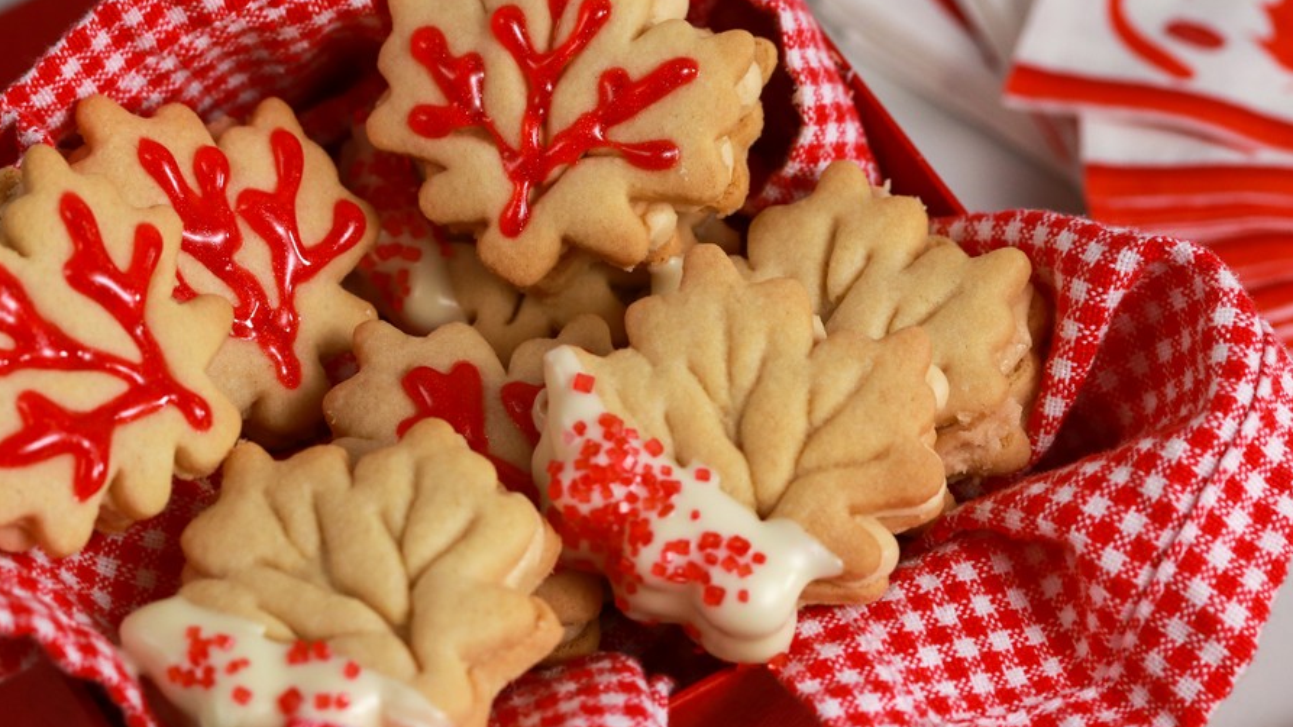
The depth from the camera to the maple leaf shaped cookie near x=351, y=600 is 48.2 cm.
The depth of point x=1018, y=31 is 70.7 cm.
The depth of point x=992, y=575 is 52.0 cm.
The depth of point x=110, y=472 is 49.5 cm.
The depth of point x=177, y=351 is 50.4 cm.
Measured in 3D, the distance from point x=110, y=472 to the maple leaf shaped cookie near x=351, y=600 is 4.7 cm.
